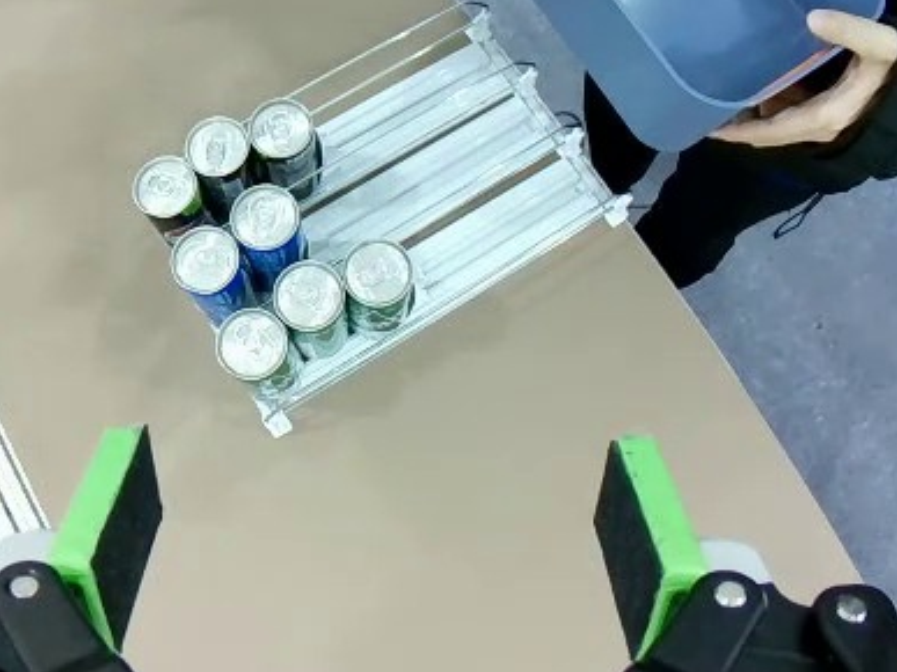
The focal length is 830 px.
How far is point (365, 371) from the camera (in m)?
0.71
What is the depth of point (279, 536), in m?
0.67
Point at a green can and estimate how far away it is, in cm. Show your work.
Position in the image: (378, 267)
Edge pixels: (346, 286), (413, 286)
Apparent size = 413 − 346 = 67 px
True size ≈ 4.8 cm
Distance from the camera = focal length × true size ÷ apparent size = 830 × 4.8 ÷ 67 = 59.5 cm
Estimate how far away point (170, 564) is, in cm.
66.4
